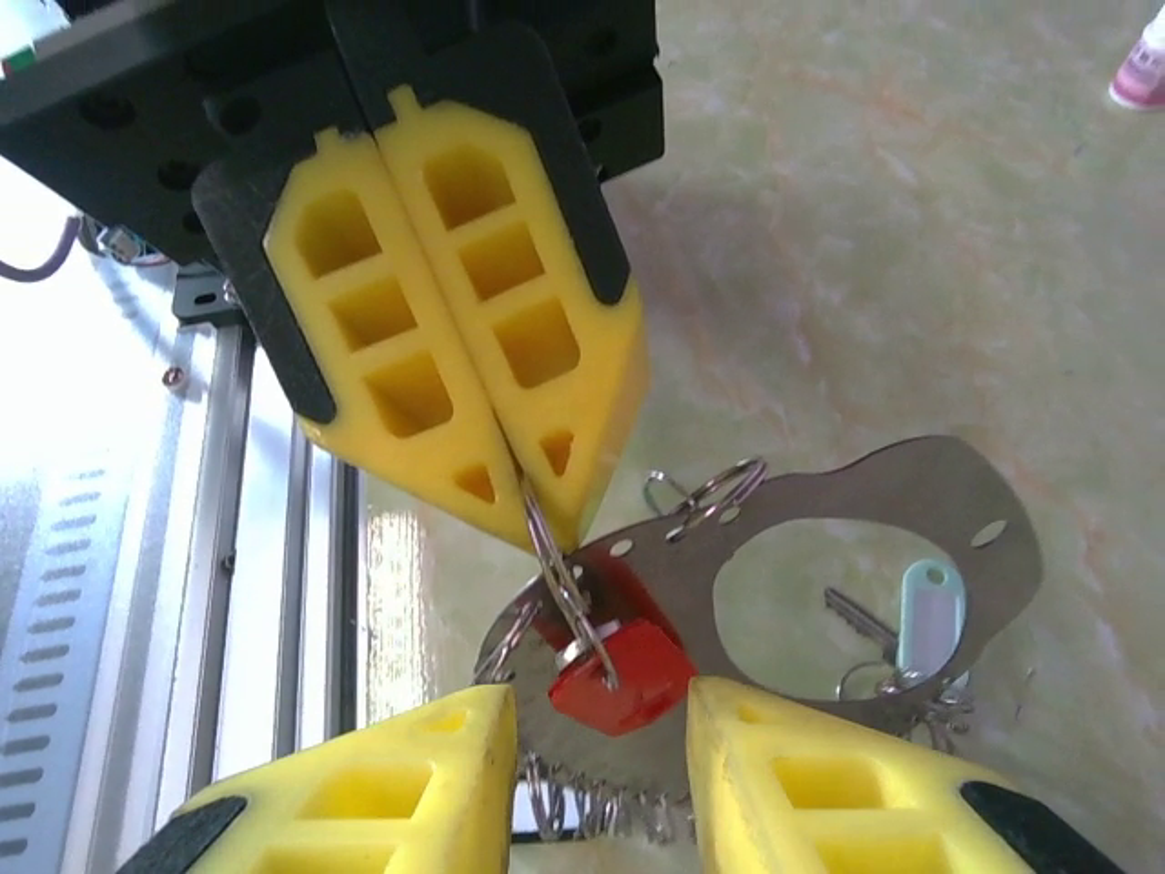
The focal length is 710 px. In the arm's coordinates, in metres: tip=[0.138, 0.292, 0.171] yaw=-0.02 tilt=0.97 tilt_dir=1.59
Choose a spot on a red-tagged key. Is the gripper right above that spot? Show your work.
Red-tagged key: at (621, 665)
Spot straight below the gripper: (610, 740)
Error right in the picture ≈ 0.003 m
Error up in the picture ≈ 0.009 m
Picture right, in the arm's axes = (cos(yaw), sin(yaw)) = (cos(-0.02), sin(-0.02)) = (1.000, -0.020)
Picture up, in the arm's axes = (-sin(yaw), cos(yaw)) = (0.020, 1.000)
Move = error right × picture right + error up × picture up = 0.003 × (1.000, -0.020) + 0.009 × (0.020, 1.000) = (0.003, 0.009) m
New position = tip + move = (0.138, 0.292) + (0.003, 0.009) = (0.141, 0.301) m
Length of the move = √(0.003² + 0.009²) = 0.009 m
Lined up (within 0.02 m)? 0.009 < 0.02, so yes
